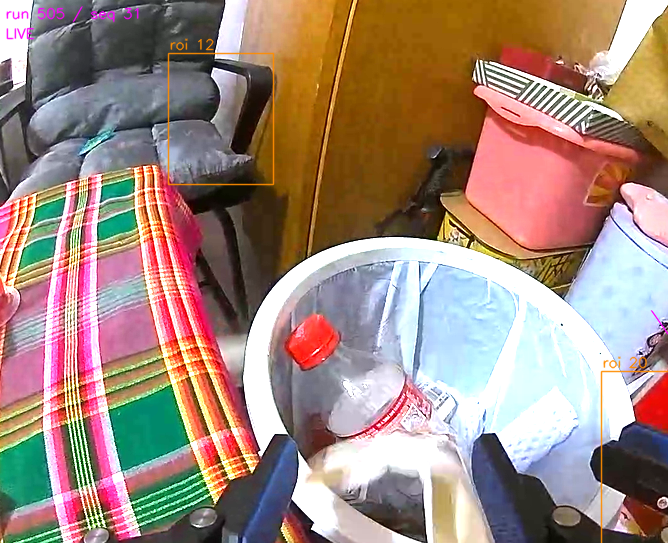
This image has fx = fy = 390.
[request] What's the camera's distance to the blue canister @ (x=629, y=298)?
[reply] Around 41.9 cm.
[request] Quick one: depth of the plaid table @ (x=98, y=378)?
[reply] Around 16.9 cm.
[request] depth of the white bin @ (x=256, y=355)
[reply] Around 18.6 cm.
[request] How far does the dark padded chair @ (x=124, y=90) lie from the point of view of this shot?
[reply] Around 61.8 cm.
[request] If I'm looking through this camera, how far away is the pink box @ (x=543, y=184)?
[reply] Around 46.8 cm.
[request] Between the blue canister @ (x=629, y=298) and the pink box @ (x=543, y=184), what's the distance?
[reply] Around 20.2 cm.
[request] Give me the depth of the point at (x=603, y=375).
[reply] Around 20.8 cm.
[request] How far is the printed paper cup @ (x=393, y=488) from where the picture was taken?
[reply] Around 14.8 cm.
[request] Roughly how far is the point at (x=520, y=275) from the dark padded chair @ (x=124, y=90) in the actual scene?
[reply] Around 75.5 cm.
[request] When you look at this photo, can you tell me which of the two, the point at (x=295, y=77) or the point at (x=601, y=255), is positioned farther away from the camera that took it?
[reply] The point at (x=295, y=77).
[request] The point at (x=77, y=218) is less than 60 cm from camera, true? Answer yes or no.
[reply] Yes.
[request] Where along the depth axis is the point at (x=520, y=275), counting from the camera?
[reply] Around 27.8 cm.
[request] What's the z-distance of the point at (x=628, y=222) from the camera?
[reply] Around 42.0 cm.
